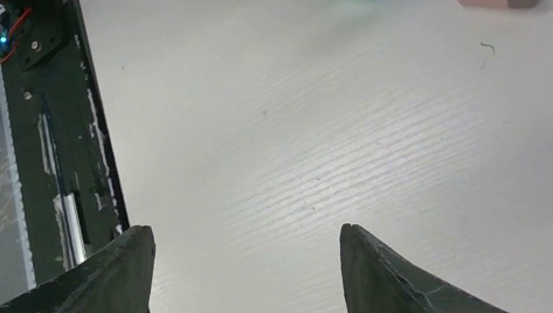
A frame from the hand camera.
* **the spot at [395, 183] range from camera:** 33 cm.
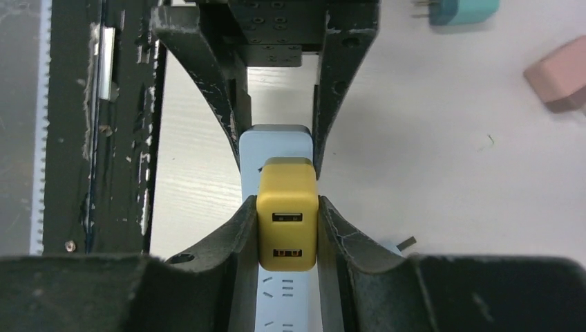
* **the spot at [312, 317] range from camera:** 29 cm.
